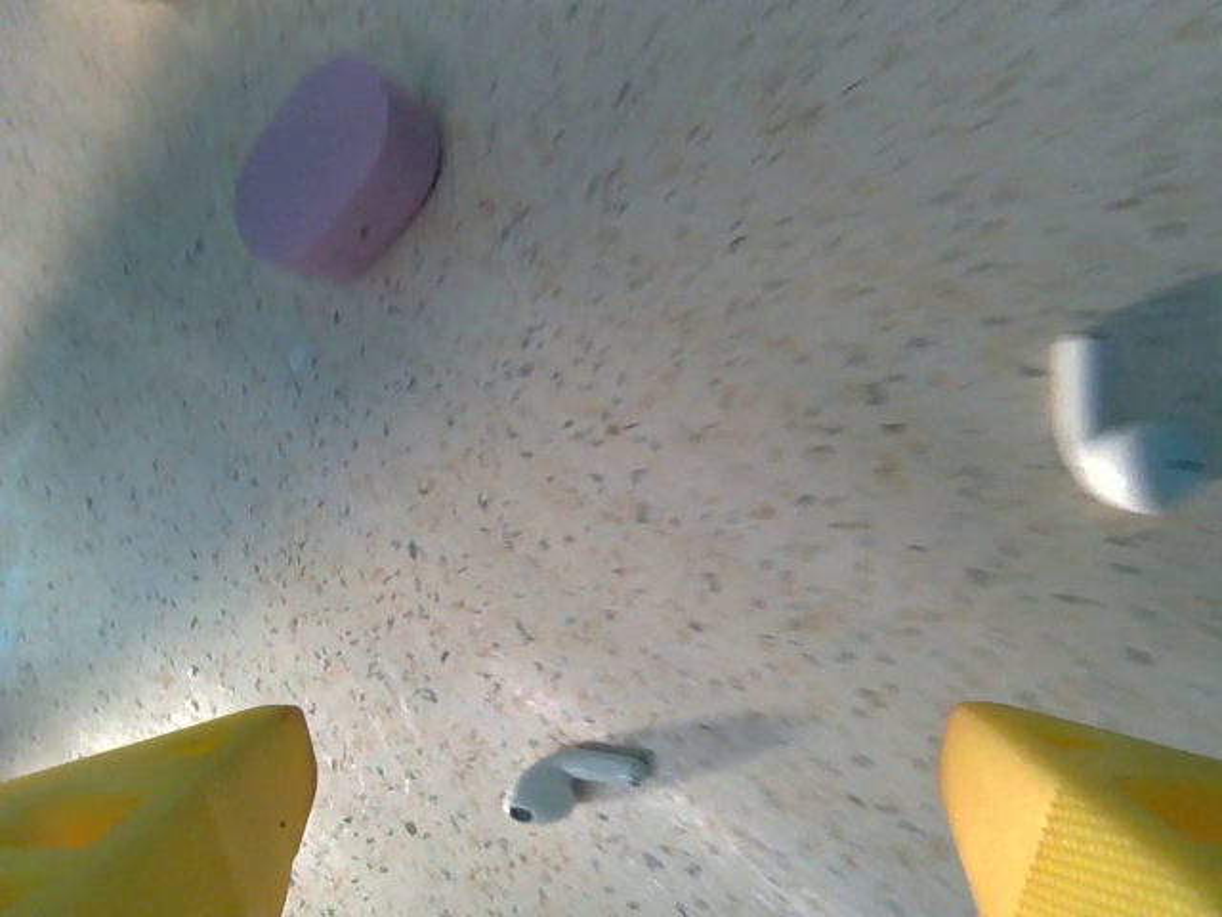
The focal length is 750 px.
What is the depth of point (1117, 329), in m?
0.131
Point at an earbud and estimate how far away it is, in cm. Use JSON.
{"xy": [1138, 467], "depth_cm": 11.9}
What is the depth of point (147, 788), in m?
0.070
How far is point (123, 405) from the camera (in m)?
0.265
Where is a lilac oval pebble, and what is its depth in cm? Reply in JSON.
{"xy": [340, 170], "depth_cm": 18.6}
